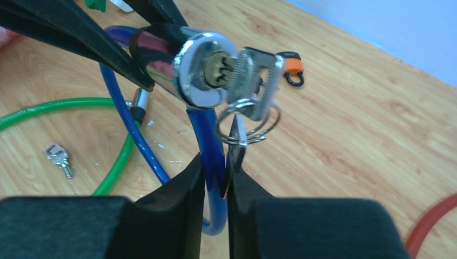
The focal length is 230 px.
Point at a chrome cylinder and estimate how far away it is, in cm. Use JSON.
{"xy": [173, 48], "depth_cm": 7.2}
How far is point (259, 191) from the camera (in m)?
0.09
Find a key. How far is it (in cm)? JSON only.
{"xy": [56, 153], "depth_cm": 27.8}
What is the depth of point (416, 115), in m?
0.39
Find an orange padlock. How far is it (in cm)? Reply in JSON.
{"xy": [294, 69], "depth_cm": 40.3}
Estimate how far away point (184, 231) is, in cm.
6.8
